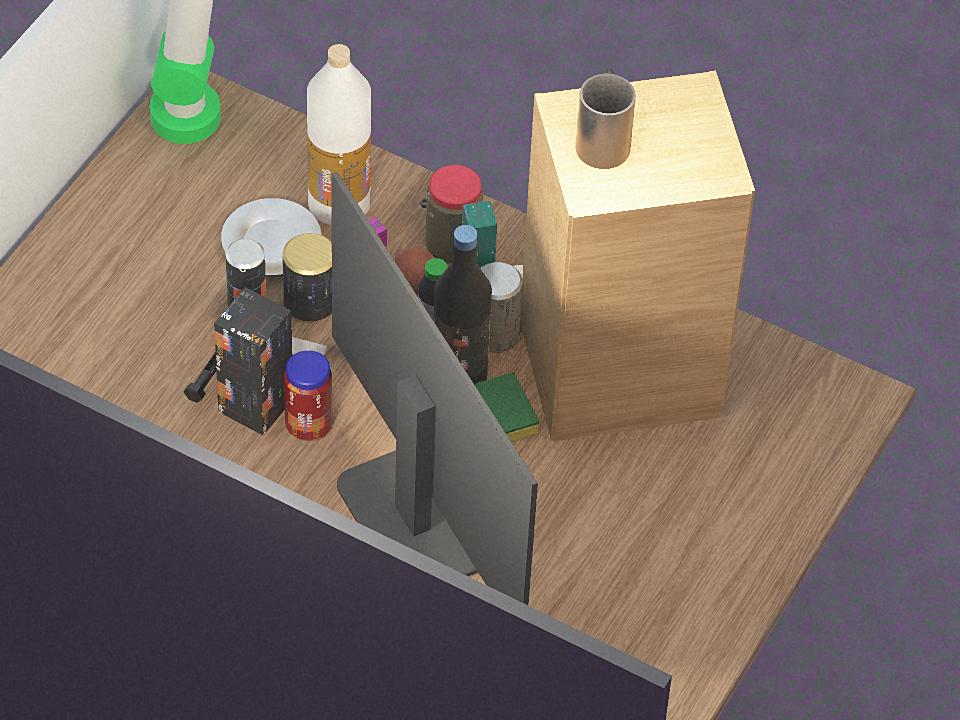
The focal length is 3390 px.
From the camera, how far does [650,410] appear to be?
4.554 meters

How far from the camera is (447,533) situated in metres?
4.456

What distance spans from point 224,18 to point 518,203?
65.5 cm

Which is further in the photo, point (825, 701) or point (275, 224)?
point (825, 701)

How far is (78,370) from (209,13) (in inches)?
20.94

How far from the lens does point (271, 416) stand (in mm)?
4551

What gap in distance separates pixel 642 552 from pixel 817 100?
1.593 meters

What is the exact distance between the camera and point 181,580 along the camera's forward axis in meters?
4.303

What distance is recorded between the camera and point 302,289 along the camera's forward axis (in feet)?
15.155

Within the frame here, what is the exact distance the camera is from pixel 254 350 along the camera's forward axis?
14.491 feet

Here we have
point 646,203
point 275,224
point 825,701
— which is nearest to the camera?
point 646,203

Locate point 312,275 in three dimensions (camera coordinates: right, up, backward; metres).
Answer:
(-0.227, 0.114, -4.594)

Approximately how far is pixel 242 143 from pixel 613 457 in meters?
0.755

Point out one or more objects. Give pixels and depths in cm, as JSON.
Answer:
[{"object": "sponge", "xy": [509, 405], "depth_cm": 456.6}, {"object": "bolt", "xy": [201, 382], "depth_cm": 458.4}]

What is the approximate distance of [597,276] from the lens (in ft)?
14.111

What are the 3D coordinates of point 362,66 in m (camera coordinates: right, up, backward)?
(-0.203, 0.507, -5.857)

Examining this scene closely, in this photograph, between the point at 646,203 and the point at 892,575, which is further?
the point at 892,575

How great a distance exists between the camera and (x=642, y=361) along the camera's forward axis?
4.464 metres
